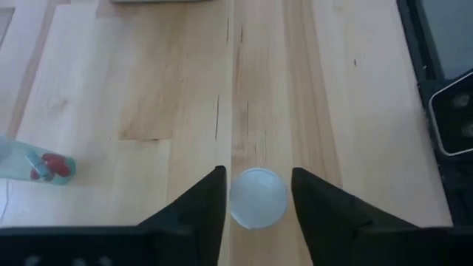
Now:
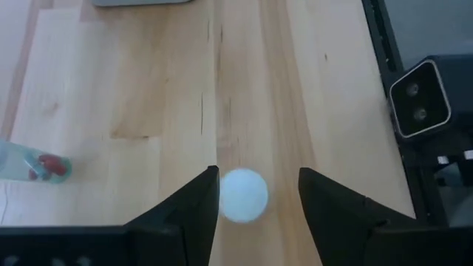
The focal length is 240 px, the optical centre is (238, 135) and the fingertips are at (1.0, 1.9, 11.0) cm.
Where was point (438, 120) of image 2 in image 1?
out of view
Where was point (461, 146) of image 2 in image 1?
out of view
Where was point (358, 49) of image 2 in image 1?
[391, 54]
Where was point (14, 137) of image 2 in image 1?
[20, 136]
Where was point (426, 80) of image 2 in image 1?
out of view
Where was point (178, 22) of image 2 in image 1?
[196, 21]
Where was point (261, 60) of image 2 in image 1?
[284, 63]
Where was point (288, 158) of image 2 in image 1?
[309, 166]
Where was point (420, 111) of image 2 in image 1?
[470, 126]
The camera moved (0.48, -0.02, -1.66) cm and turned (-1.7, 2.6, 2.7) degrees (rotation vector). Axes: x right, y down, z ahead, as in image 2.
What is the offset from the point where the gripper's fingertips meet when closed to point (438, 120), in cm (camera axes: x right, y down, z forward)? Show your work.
Same point in image 1: out of view, so can't triangulate
Depth ~ 14.8 cm
Right of the camera ~ 12.5 cm
Down from the camera ~ -0.9 cm
From the fingertips = (right, down, depth) - fingertips = (12.5, -0.9, 14.8) - (1.0, 1.9, 11.0) = (11.5, -2.8, 3.8) cm
Is that point where the fingertips would close? no
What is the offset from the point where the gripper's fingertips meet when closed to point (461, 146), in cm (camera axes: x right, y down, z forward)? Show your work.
Same point in image 1: out of view, so can't triangulate
Depth ~ 14.4 cm
Right of the camera ~ 13.6 cm
Down from the camera ~ 0.7 cm
From the fingertips = (right, down, depth) - fingertips = (13.6, 0.7, 14.4) - (1.0, 1.9, 11.0) = (12.6, -1.2, 3.4) cm
Is that point where the fingertips would close? no
